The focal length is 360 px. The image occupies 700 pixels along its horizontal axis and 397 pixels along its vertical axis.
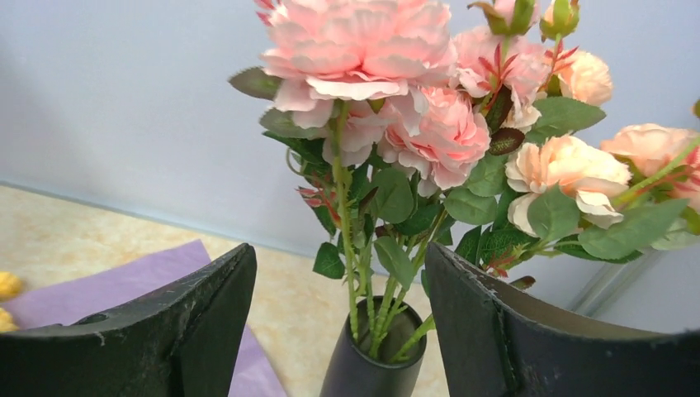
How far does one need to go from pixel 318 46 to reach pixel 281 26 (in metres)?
0.018

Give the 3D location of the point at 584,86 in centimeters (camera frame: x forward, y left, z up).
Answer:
(26.5, -17.6, 8.6)

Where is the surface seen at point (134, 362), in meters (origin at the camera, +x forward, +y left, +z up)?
(0.063, 0.039, -0.029)

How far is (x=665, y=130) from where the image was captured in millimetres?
199

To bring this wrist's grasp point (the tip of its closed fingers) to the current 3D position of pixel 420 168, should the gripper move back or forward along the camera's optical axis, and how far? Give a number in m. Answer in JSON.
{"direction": "forward", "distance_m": 0.070}

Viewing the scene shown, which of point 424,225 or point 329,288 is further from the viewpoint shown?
point 329,288

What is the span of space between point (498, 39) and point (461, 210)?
0.365 feet

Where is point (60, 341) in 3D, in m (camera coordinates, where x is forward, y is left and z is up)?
(0.047, 0.039, -0.019)

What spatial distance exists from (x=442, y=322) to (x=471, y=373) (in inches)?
1.10

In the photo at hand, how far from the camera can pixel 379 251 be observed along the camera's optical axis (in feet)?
0.898

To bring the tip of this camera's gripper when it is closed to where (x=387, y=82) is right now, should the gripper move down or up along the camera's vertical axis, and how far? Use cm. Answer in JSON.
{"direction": "up", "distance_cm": 6.2}

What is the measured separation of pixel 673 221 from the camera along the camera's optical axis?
0.182 m

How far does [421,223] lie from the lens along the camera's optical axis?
26.4 centimetres

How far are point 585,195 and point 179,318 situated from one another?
21.5cm

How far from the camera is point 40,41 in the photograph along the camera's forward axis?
19.98 inches

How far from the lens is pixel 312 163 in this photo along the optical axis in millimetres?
214

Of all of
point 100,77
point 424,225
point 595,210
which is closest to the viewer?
point 595,210

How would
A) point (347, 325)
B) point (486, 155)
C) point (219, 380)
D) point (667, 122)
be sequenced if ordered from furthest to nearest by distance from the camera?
1. point (667, 122)
2. point (347, 325)
3. point (486, 155)
4. point (219, 380)

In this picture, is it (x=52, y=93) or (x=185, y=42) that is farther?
(x=52, y=93)

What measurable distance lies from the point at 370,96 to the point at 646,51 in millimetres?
427

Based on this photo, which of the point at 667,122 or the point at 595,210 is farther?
the point at 667,122

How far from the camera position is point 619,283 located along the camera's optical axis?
1.734 feet

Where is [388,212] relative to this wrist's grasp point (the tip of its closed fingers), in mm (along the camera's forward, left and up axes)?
(101, -31, 13)

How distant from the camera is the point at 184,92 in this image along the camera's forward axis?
1.684 ft

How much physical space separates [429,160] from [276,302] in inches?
16.32

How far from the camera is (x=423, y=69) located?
132mm

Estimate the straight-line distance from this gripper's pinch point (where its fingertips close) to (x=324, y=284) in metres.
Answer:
0.463
